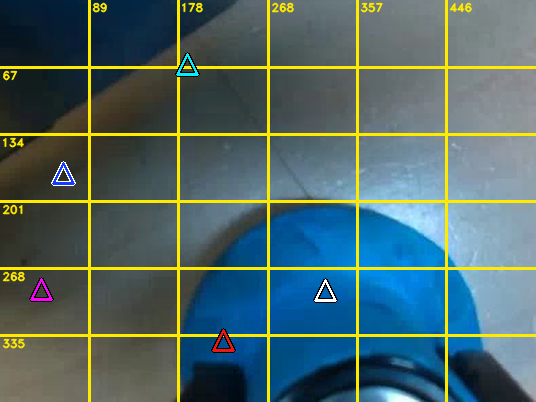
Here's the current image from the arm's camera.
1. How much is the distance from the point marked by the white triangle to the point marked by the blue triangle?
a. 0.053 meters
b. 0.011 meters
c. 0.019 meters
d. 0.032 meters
a
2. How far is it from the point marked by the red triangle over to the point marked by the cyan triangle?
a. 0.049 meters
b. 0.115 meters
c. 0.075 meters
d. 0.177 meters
a
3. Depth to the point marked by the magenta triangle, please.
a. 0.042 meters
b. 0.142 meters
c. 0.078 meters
b
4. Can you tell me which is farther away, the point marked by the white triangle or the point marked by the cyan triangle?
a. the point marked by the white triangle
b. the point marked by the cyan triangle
b
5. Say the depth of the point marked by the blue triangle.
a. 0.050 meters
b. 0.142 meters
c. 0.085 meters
b
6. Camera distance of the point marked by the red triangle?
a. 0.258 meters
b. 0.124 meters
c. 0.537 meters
b
